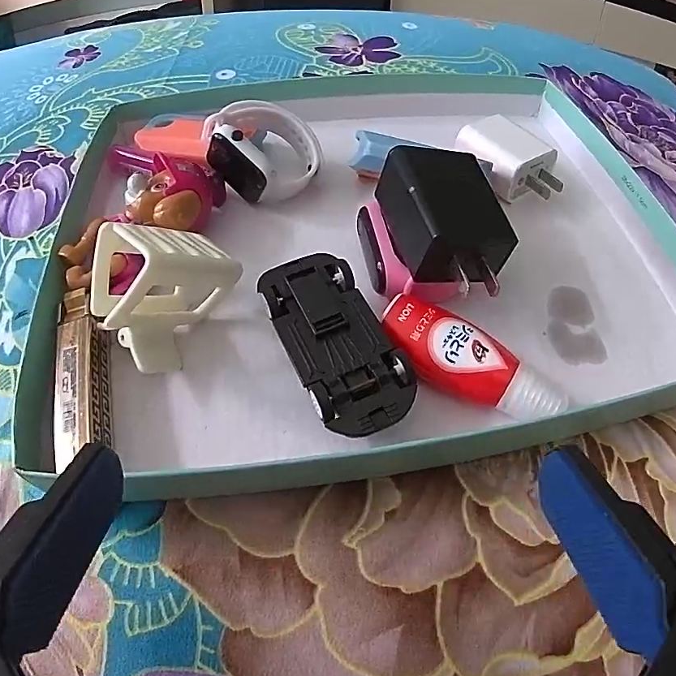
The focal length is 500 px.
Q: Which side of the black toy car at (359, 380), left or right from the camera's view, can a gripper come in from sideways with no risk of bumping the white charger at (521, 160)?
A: left
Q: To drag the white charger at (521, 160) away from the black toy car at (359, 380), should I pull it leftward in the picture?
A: no
